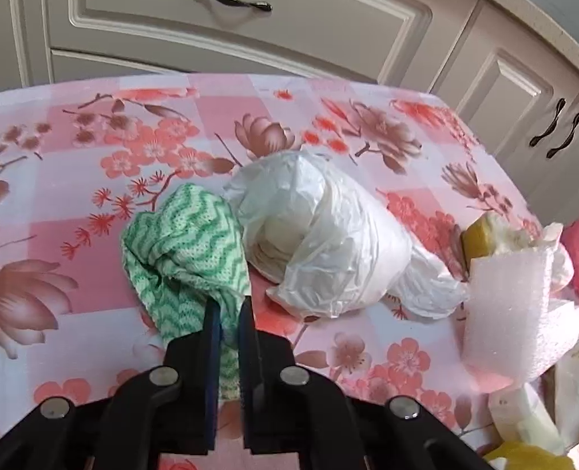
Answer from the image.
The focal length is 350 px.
Let me know the depth of the green-and-white wavy cloth at (x=186, y=246). Answer in a sentence.
It's roughly 4.6 inches from the lens.
How far is the spot at (x=181, y=9) from me, looking through this camera? Tell me briefly.
Close to 19.0 inches.
Depth estimate for the spot at (x=335, y=211), please. Tell me briefly.
Approximately 4.9 inches.
So how far is the spot at (x=440, y=370) from the green-and-white wavy cloth at (x=186, y=246)? Answer in a sentence.
I'd say 6.3 inches.
ok so the spot at (x=440, y=370) and the spot at (x=378, y=419), which one is further away from the camera in this shot
Tell me briefly.
The spot at (x=440, y=370), I'd say.
how far between the spot at (x=335, y=211) and the spot at (x=181, y=9)
Tell me briefly.
21.6 inches or so.
